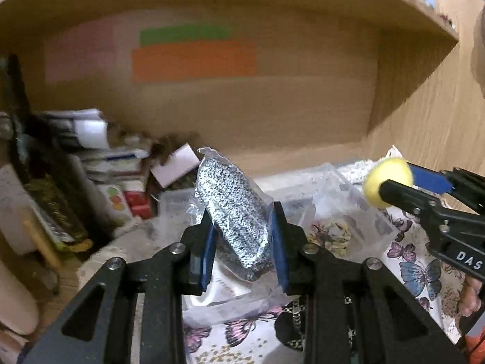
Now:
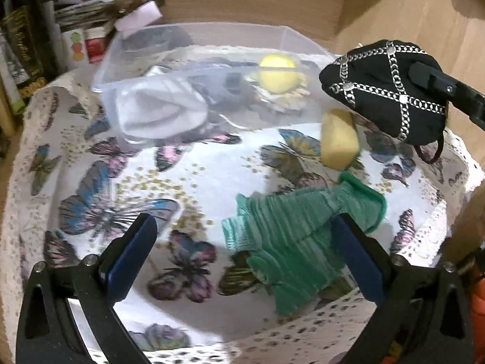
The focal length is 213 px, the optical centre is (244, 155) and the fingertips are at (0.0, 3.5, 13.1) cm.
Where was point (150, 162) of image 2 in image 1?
[222, 340]
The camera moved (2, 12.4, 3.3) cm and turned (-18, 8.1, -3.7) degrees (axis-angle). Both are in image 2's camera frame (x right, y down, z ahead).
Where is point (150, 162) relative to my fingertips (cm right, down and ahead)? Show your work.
Same point in image 1: (222, 340)
Lens distortion: too large to triangulate
Depth ~ 16.6 cm
Right of the camera ~ -7.8 cm
Down from the camera ~ 0.6 cm
Offset = (right, down, depth) - fingertips = (-7.8, 0.6, 16.6) - (0.0, 3.5, 13.1) = (-7.8, -2.9, 3.5) cm
Is that point where the fingertips would close? no
